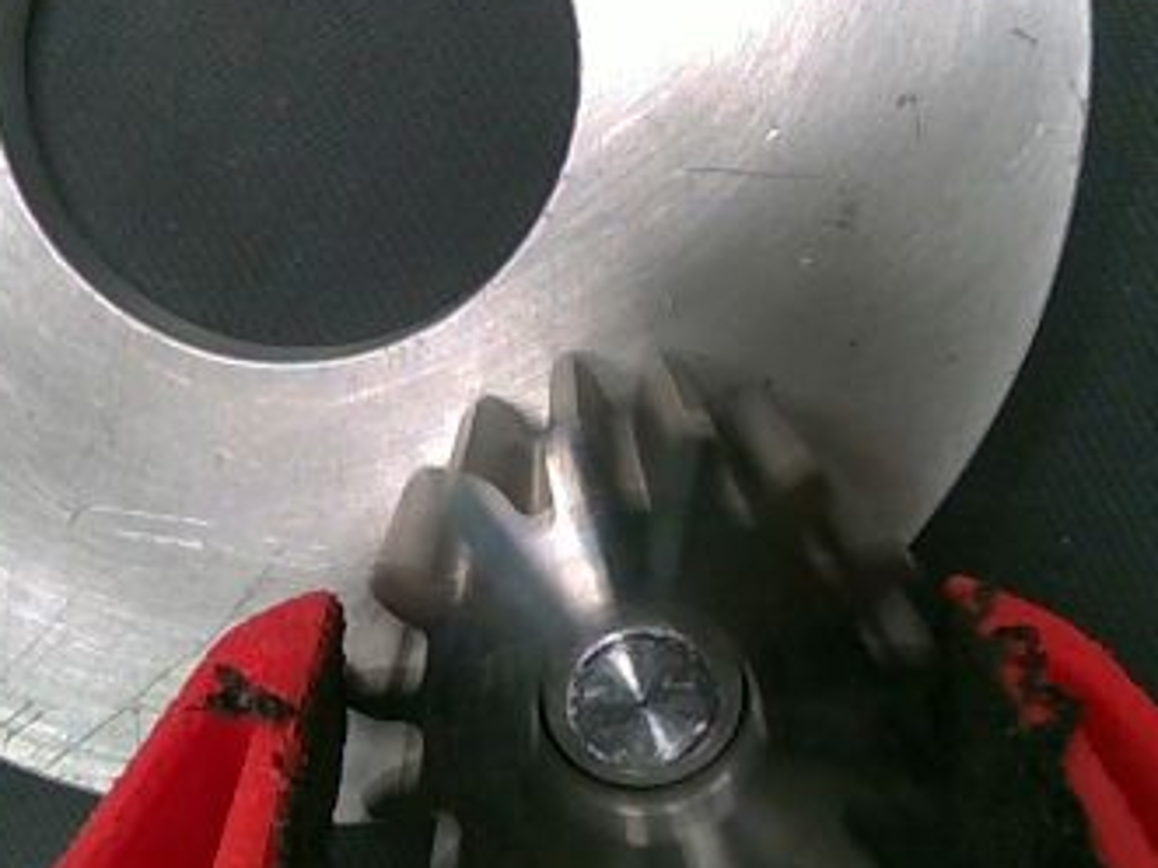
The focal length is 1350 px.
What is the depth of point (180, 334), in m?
0.120
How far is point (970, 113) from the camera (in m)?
0.114
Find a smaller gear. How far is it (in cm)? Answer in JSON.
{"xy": [666, 691], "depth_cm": 8.8}
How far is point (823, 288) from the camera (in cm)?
11.6
